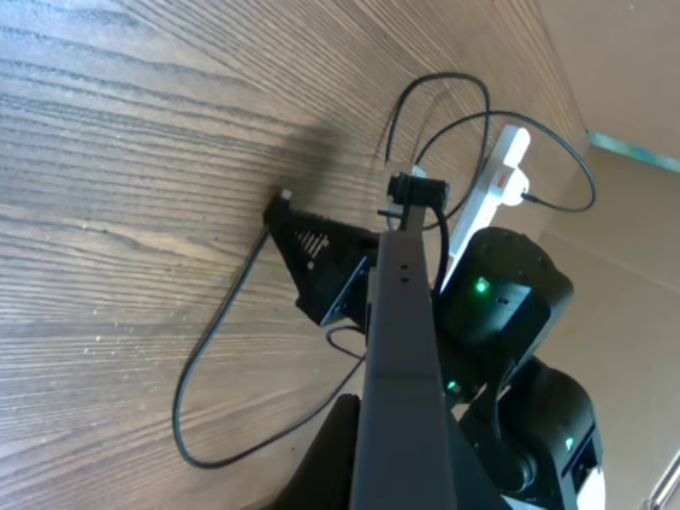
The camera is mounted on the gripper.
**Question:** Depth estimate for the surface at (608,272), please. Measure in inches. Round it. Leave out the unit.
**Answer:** 36

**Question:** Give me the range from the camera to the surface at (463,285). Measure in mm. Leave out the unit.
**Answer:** 287

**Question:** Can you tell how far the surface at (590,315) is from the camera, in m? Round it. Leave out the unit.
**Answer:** 0.94

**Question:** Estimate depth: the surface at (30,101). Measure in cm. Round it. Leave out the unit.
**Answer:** 24

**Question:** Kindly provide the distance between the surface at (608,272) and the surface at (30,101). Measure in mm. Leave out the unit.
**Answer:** 1001

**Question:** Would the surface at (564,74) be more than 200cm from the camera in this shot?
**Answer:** no

